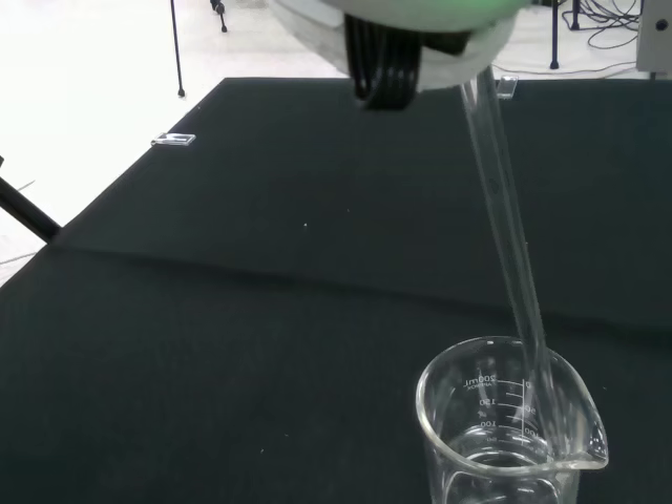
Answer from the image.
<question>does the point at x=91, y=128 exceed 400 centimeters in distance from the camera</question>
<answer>no</answer>
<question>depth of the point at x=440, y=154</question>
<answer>59.2 centimeters</answer>
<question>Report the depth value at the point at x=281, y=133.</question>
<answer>66.7 centimeters</answer>
